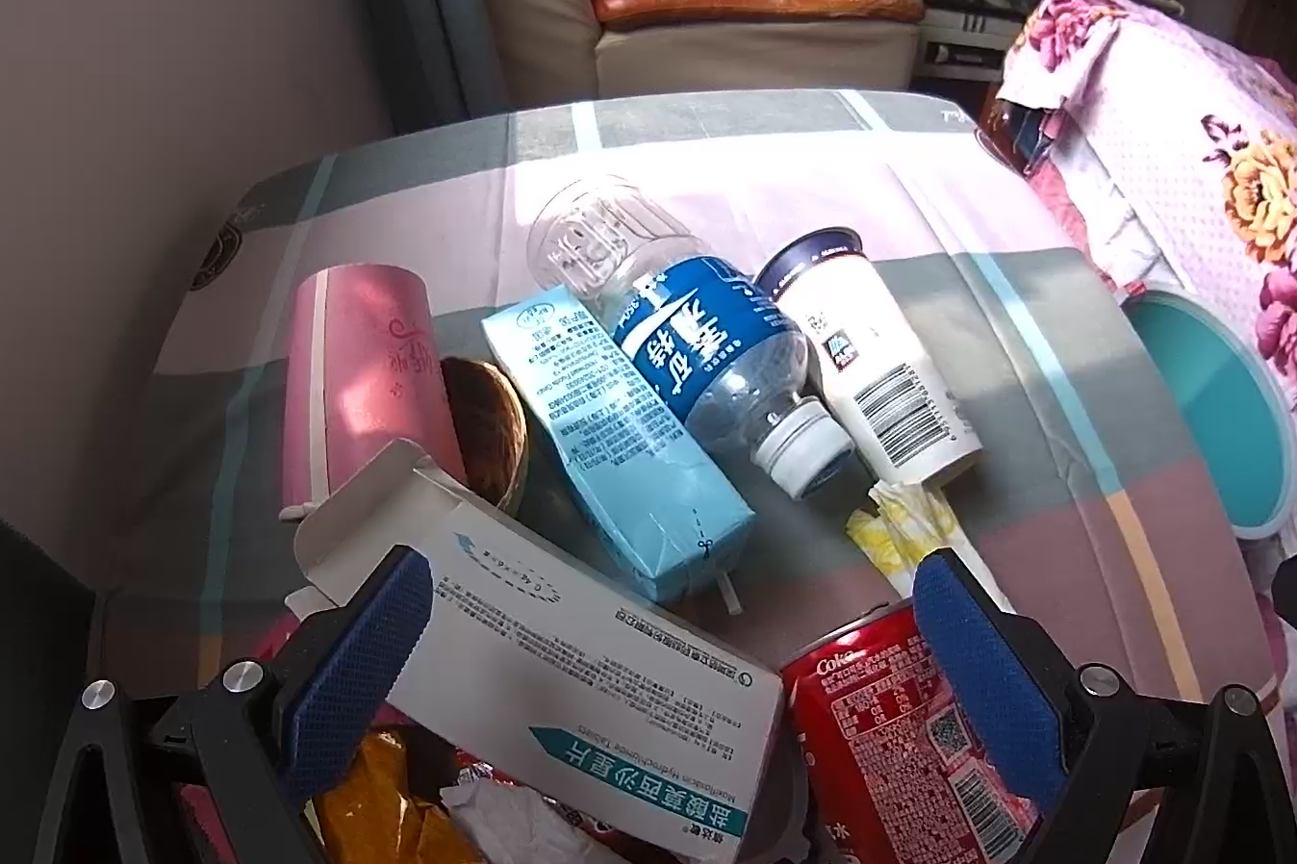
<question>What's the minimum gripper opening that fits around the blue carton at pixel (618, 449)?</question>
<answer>40 mm</answer>
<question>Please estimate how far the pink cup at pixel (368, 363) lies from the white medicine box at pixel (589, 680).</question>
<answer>120 mm</answer>
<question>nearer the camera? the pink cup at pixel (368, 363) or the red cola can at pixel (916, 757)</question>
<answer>the red cola can</answer>
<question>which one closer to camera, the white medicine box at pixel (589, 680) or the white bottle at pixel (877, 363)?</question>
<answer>the white medicine box</answer>
